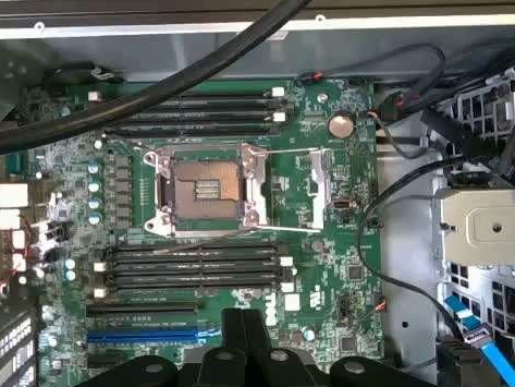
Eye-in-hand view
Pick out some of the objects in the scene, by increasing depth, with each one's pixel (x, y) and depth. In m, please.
- blue strap: [458, 307]; 0.264 m
- blue expansion slot: [164, 335]; 0.345 m
- black memory slot: [151, 307]; 0.349 m
- black cable connector: [307, 79]; 0.352 m
- black memory slot: [198, 281]; 0.353 m
- black memory slot: [216, 267]; 0.353 m
- black memory slot: [191, 256]; 0.354 m
- black memory slot: [220, 242]; 0.355 m
- metal CPU socket: [200, 190]; 0.356 m
- black memory slot: [229, 107]; 0.358 m
- black memory slot: [201, 112]; 0.358 m
- black memory slot: [229, 132]; 0.358 m
- black memory slot: [181, 119]; 0.359 m

